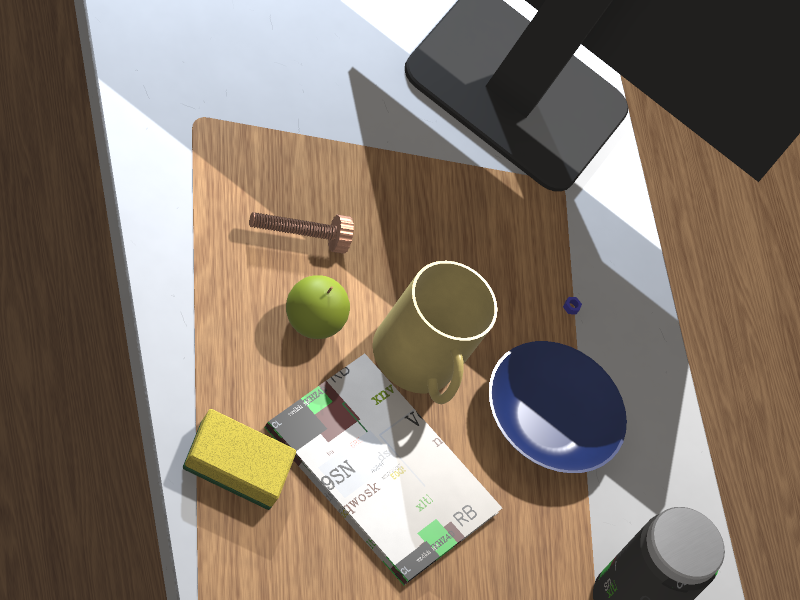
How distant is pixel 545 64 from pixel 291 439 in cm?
52.4

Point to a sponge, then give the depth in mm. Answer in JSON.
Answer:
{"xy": [239, 459], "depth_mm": 3488}

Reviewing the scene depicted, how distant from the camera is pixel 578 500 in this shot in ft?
11.957

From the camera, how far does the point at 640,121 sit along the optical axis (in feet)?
15.840

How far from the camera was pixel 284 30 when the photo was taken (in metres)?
3.812

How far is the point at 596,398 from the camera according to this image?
369.9 centimetres

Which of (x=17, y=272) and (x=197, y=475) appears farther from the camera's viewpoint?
(x=17, y=272)

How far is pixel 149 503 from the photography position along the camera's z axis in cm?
424.9

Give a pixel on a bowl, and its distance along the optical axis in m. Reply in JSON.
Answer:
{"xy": [557, 407], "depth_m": 3.688}

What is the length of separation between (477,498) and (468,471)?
0.099 feet

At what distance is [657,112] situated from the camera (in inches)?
190.83

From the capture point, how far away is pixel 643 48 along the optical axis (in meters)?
3.741

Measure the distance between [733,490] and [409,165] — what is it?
0.970 metres

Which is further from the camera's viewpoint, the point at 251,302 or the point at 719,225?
the point at 719,225

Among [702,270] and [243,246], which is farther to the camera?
[702,270]

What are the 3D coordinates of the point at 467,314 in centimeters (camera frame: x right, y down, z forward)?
(6.8, 1.5, 364.1)

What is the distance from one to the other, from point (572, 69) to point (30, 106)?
33.44 inches

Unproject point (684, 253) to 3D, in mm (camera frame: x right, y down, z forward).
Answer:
(372, -61, 4741)

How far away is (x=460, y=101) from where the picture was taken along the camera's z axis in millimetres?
3837
